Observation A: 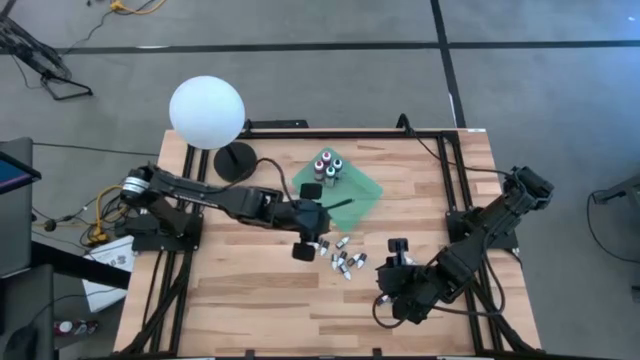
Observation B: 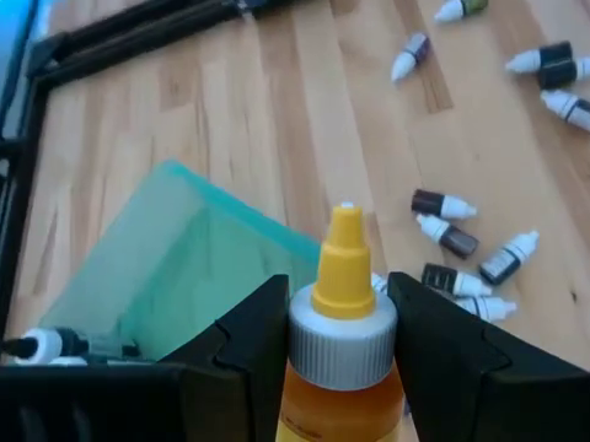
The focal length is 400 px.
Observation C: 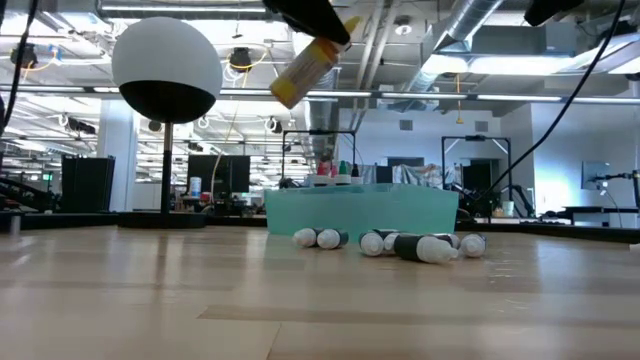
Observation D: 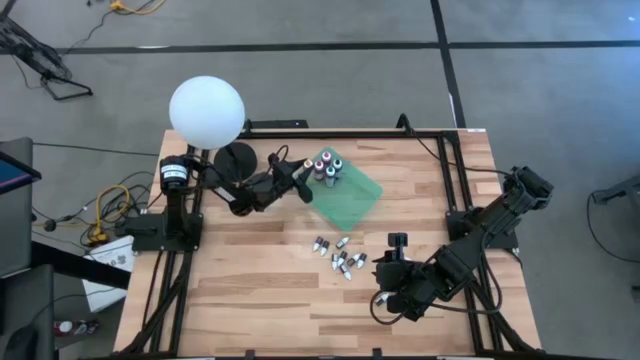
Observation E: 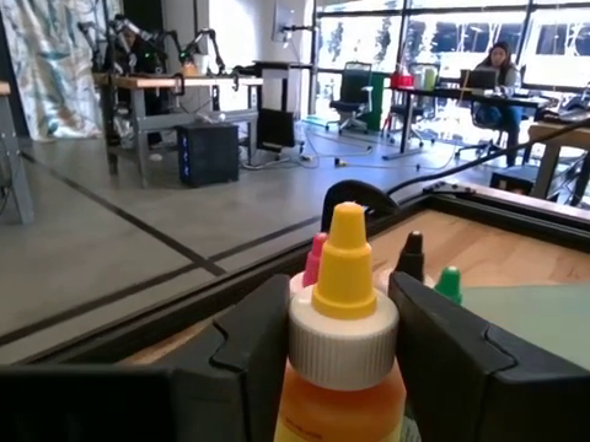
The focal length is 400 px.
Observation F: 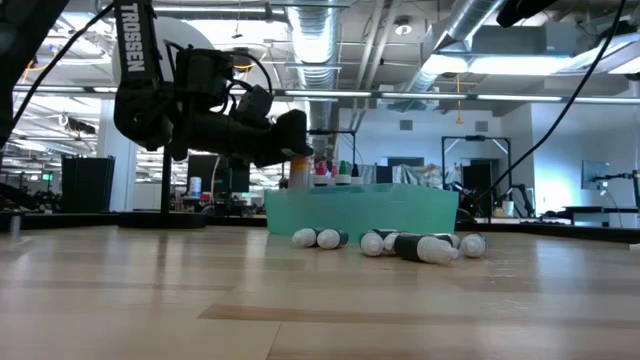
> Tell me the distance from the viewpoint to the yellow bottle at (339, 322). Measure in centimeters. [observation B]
8.8 centimeters
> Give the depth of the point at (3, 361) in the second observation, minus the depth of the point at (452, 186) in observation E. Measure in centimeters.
-20.6 centimeters
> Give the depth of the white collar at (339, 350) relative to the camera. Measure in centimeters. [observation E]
8.4 centimeters
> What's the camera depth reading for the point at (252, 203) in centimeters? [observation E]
291.0 centimeters
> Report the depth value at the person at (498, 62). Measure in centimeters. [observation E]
365.1 centimeters
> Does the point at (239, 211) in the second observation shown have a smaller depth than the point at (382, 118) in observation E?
yes
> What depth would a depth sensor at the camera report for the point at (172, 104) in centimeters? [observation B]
46.6 centimeters
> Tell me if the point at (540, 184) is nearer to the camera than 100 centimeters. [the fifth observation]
no
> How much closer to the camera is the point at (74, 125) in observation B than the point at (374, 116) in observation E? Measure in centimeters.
439.2 centimeters
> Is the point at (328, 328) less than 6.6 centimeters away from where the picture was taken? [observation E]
no
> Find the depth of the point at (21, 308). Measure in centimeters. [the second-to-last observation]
165.1 centimeters
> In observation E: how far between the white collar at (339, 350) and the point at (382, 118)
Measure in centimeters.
507.1 centimeters
